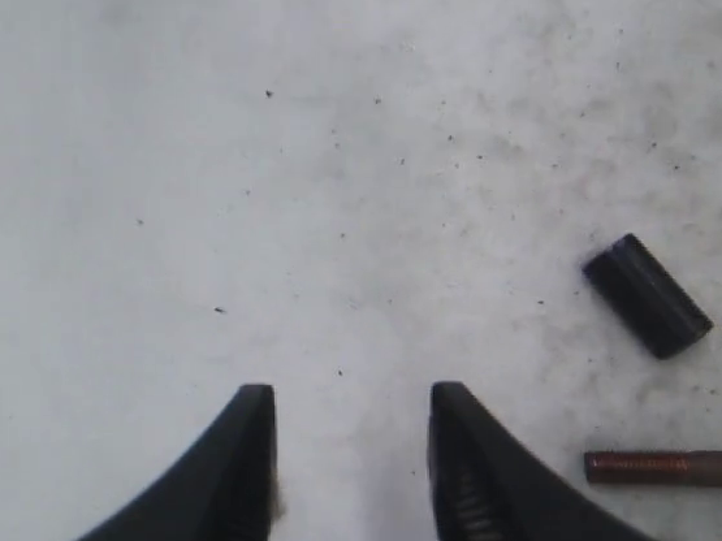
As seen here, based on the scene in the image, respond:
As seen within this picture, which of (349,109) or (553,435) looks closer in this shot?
(553,435)

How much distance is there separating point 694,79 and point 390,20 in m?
0.10

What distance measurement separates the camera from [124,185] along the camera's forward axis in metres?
0.22

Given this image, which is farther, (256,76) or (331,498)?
(256,76)

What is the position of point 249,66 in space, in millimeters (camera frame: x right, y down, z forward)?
(-39, -71, 219)

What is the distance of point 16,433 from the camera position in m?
0.21

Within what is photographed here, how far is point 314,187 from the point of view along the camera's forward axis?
0.21 metres

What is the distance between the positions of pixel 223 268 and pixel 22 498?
3.93 inches

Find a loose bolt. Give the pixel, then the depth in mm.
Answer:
(677, 466), 180 mm

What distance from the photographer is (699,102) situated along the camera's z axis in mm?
195

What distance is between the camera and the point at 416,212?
204 millimetres

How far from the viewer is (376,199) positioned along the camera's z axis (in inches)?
8.14

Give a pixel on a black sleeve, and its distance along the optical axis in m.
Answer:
[648,295], 0.177 m

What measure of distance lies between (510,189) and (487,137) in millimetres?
19

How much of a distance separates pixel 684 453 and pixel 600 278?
2.12 inches

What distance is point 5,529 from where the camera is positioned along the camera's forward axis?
0.694 ft

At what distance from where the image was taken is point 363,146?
0.21 meters

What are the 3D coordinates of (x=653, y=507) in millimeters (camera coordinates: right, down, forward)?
(83, 67, 185)
